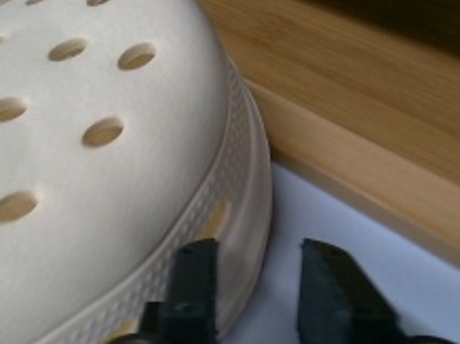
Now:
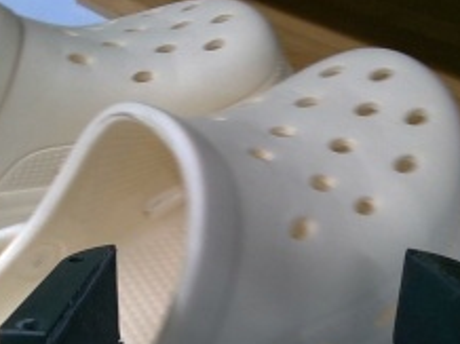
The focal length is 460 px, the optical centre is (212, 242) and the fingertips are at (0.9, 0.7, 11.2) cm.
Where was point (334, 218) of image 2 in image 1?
out of view
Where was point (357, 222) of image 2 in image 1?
out of view
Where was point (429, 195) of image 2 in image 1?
[124, 178]
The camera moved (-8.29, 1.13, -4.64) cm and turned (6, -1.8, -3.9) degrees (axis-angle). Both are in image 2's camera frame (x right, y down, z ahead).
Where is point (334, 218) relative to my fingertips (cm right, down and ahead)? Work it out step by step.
Same point in image 1: out of view, so can't triangulate
Depth ≈ 13.8 cm
Right of the camera = (x − centre x) × depth ÷ focal length = (334 − 212) × 13.8 ÷ 460 = 3.7 cm
Down from the camera = (y − centre y) × depth ÷ focal length = (218 − 242) × 13.8 ÷ 460 = -0.7 cm
Offset = (right, down, depth) − fingertips = (3.7, -0.7, 13.8) − (0.9, 0.7, 11.2) = (2.8, -1.4, 2.6) cm
If I closed now, would that point be between the fingertips? no
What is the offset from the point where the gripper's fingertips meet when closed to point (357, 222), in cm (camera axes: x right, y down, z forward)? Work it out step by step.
Same point in image 1: out of view, so can't triangulate
Depth ≈ 13.9 cm
Right of the camera = (x − centre x) × depth ÷ focal length = (357 − 212) × 13.9 ÷ 460 = 4.4 cm
Down from the camera = (y − centre y) × depth ÷ focal length = (222 − 242) × 13.9 ÷ 460 = -0.6 cm
Offset = (right, down, depth) − fingertips = (4.4, -0.6, 13.9) − (0.9, 0.7, 11.2) = (3.5, -1.3, 2.7) cm
If I closed now, would that point be between the fingertips? no
